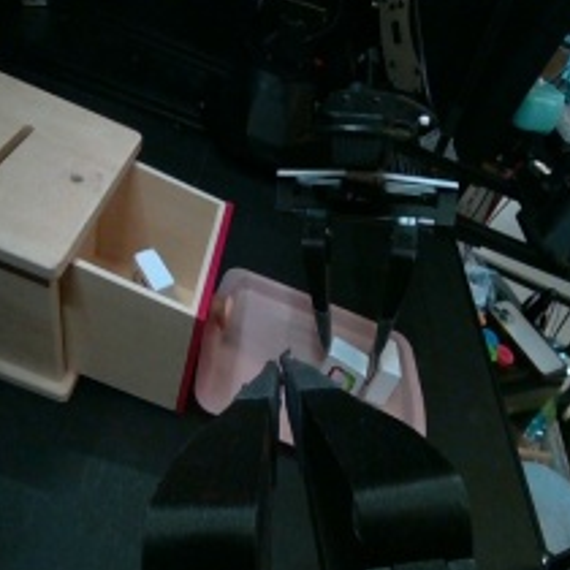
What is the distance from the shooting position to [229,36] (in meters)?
0.78

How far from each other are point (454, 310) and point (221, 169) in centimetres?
37.7

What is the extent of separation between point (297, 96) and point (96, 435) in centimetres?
44.1

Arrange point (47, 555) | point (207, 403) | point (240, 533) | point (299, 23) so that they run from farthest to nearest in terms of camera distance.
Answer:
point (299, 23)
point (207, 403)
point (47, 555)
point (240, 533)

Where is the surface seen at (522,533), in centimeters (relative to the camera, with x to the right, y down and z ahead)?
(24.3, 19.1, 42.8)

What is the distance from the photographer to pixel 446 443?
1.545 ft

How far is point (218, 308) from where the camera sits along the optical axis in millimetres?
433

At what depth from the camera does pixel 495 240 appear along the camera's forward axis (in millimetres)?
775

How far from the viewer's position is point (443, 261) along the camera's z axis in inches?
27.13

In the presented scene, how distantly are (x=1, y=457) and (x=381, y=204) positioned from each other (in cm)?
32.6

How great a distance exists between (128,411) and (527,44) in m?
0.71

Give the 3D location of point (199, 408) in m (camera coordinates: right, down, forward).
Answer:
(-0.080, 0.087, 0.393)

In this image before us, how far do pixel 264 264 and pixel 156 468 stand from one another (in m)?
0.26

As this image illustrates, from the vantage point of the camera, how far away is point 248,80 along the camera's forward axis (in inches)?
24.86

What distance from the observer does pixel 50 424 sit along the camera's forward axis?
13.41 inches

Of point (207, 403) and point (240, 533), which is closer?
point (240, 533)

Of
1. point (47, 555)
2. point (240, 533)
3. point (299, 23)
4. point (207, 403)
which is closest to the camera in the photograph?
point (240, 533)

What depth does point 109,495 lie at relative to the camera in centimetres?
32.2

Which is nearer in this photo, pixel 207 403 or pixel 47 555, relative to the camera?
pixel 47 555

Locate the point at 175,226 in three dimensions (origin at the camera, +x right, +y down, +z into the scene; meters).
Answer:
(-0.113, -0.045, 0.436)

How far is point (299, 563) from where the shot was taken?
33.7 cm

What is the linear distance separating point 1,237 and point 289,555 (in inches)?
11.11

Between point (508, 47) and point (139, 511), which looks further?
point (508, 47)
